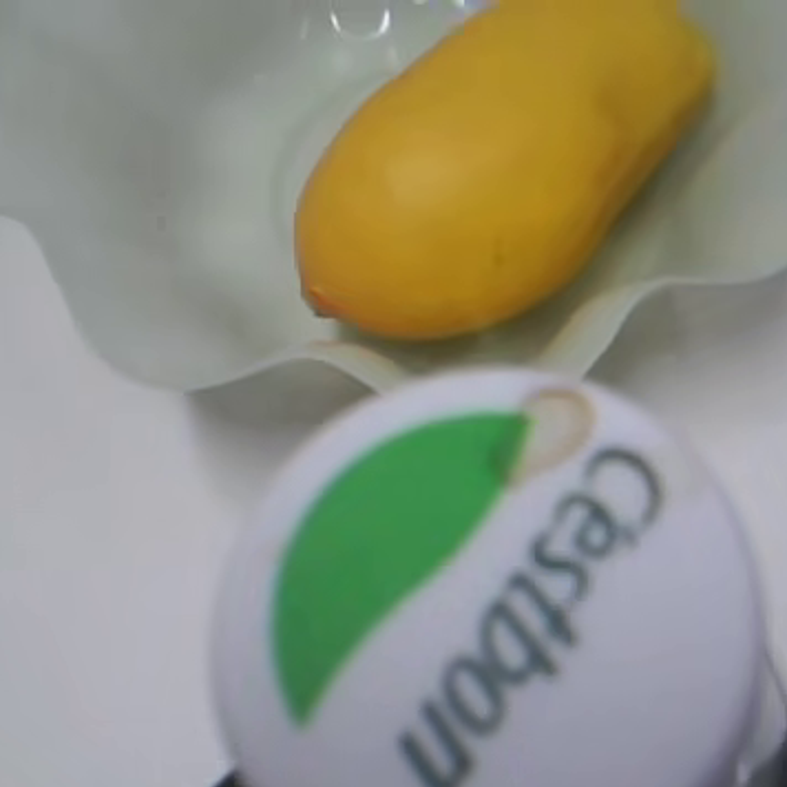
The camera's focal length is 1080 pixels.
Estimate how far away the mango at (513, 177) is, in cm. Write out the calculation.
Physical size: about 6.1 cm
Endpoints: (421, 59), (583, 266)
Size in pixels = sqrt((583 - 421)^2 + (266 - 59)^2) = 263 px
Depth = focal length * physical size / size in pixels = 1080 * 6.1 / 263 = 25.0 cm
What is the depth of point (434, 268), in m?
0.239
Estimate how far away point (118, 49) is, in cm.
29.1
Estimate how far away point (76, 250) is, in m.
0.247
